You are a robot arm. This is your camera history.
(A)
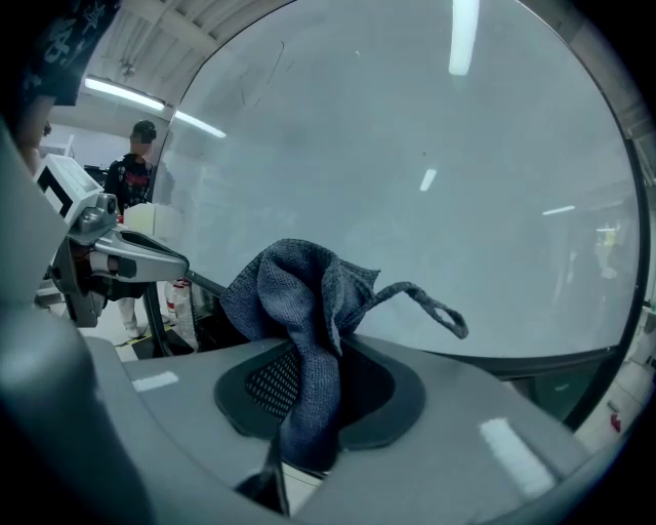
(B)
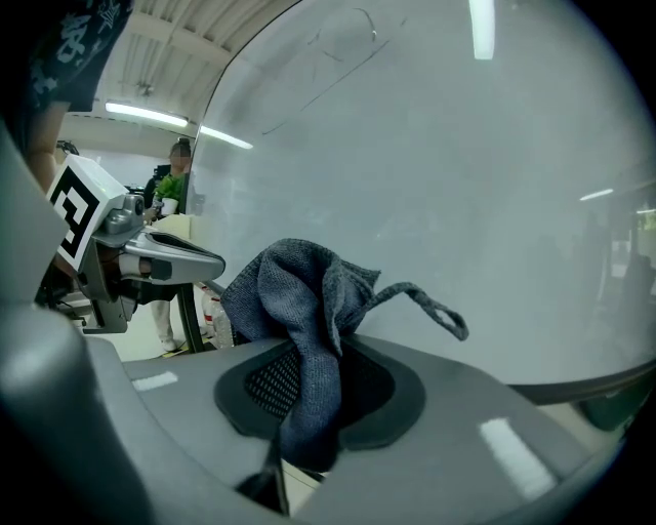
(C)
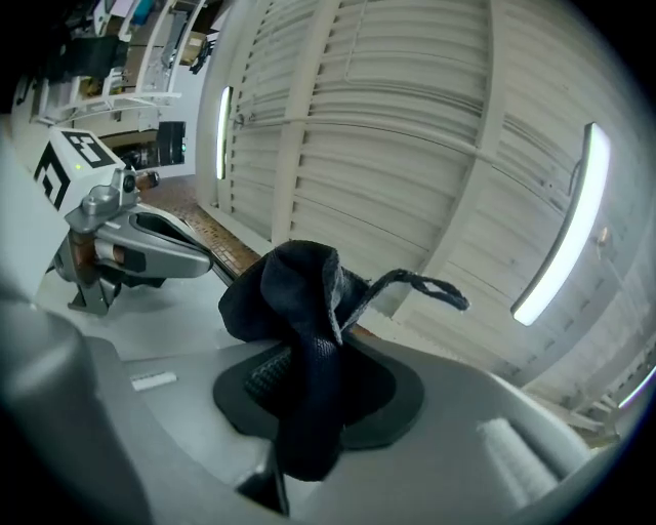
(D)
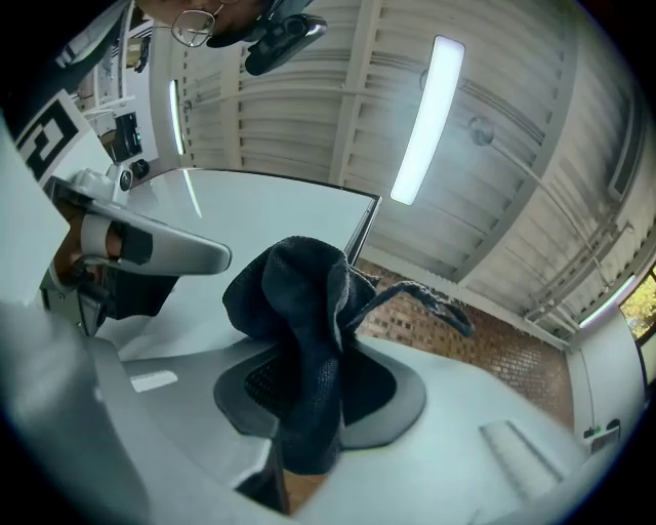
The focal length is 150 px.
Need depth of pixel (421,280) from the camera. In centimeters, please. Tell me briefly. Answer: Roughly 143.9cm.
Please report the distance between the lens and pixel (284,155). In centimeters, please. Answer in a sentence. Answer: I'd estimate 112.0cm.
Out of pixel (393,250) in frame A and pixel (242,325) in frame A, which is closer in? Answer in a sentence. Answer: It looks like pixel (242,325) in frame A is nearer.
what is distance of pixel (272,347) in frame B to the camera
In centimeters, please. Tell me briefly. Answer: Estimated at 7.9cm.
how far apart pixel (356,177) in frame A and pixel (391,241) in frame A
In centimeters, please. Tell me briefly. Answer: Around 14.0cm.
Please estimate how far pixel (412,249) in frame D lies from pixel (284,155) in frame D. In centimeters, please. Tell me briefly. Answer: Somewhere around 136.8cm.
